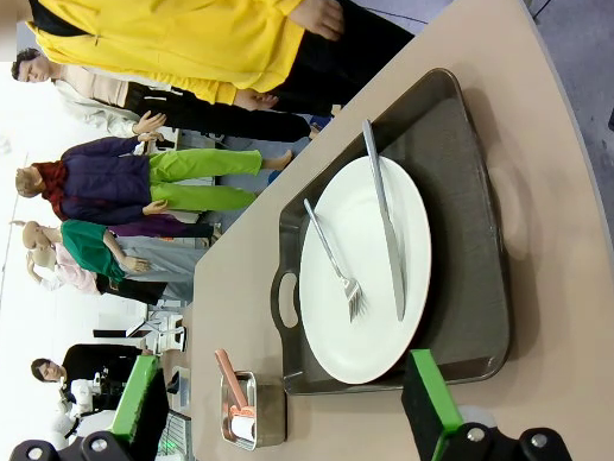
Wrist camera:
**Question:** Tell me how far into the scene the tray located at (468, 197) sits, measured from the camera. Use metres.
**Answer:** 0.372 m.

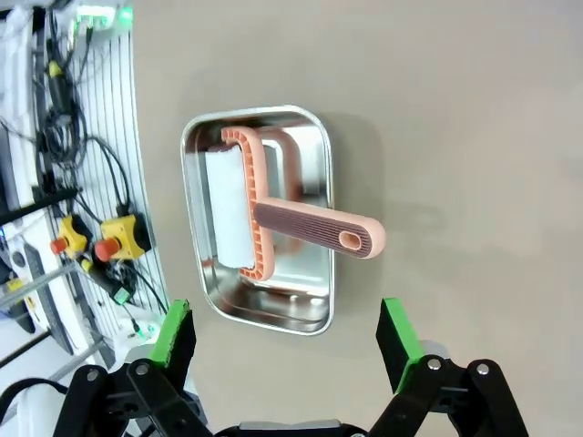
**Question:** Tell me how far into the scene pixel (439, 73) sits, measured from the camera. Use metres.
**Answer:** 0.215 m.

